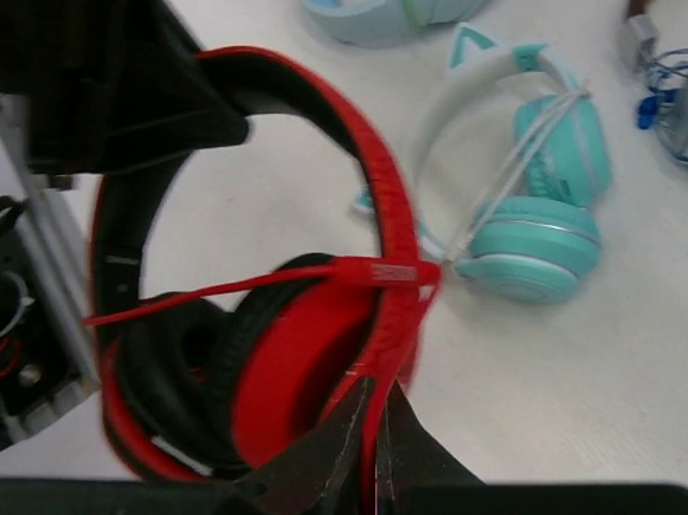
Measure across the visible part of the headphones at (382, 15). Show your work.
True size ~ 14.3 cm
Edges: (310, 15), (473, 15)
Size in the image = 473 - 310 = 163 px
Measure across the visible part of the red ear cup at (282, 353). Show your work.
True size ~ 6.7 cm
Edges: (230, 438), (329, 279)
Size in the image = sqrt((329 - 230)**2 + (438 - 279)**2) = 187 px
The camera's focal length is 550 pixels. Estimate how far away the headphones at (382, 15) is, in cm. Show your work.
Depth = focal length * true size / size in the image = 550 * 14.3 / 163 = 48.3 cm
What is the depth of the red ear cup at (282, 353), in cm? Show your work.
Depth = focal length * true size / size in the image = 550 * 6.7 / 187 = 19.7 cm
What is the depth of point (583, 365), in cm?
37.7
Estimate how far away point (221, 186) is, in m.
0.490
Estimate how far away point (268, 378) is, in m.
0.184
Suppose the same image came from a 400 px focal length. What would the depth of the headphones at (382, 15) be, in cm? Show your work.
Depth = focal length * true size / size in the image = 400 * 14.3 / 163 = 35.1 cm
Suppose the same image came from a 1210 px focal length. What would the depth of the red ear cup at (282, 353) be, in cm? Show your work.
Depth = focal length * true size / size in the image = 1210 * 6.7 / 187 = 43.4 cm
